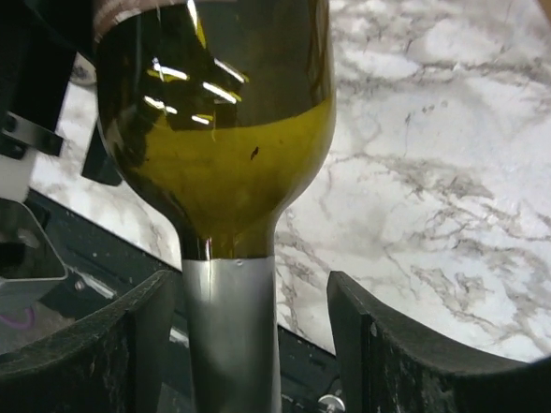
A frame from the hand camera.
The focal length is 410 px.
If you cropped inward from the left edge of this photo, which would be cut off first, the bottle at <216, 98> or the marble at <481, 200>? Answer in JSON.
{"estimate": "the bottle"}
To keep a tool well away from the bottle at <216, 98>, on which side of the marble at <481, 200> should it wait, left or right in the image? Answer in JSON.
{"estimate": "right"}
